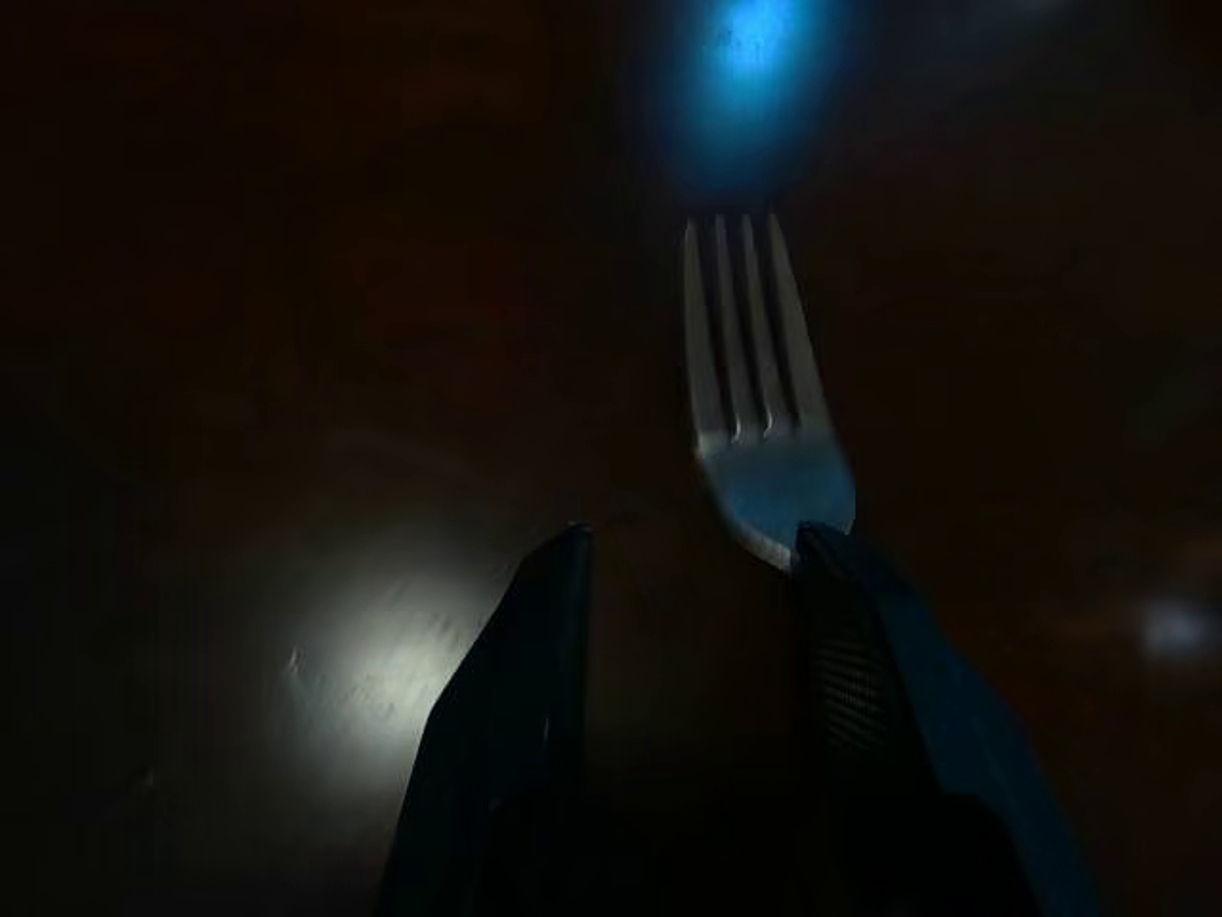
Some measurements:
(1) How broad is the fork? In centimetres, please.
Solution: 2.2 cm
